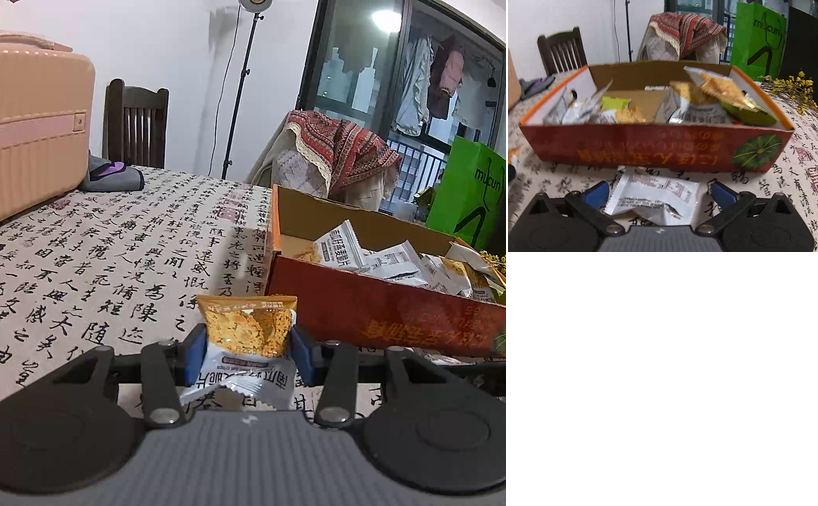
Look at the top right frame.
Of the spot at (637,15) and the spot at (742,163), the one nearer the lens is the spot at (742,163).
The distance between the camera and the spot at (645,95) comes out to 33 centimetres.
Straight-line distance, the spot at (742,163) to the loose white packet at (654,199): 10 centimetres.
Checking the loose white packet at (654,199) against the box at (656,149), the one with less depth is the loose white packet.
